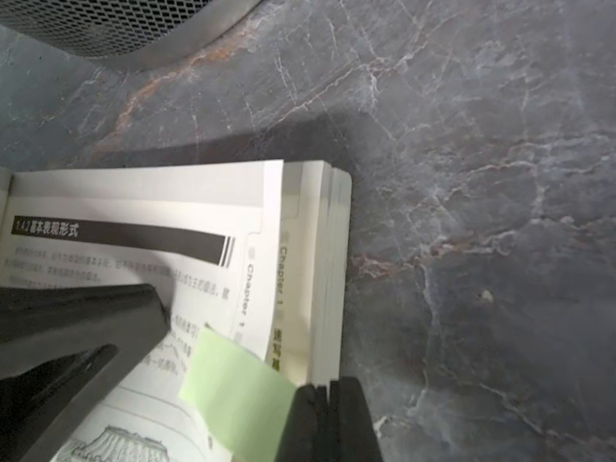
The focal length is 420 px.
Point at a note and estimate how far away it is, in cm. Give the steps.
Location: (236, 394)
Edge pixels: (214, 438), (259, 359)
Span in the image = √((259 - 214)² + (438 - 359)²) = 91 px
True span ≈ 2.6 cm
Depth = focal length · true span / span in the image = 420 · 2.6 / 91 = 12.0 cm
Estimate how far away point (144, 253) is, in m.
0.155
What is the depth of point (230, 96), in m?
0.175
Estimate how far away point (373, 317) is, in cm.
12.9
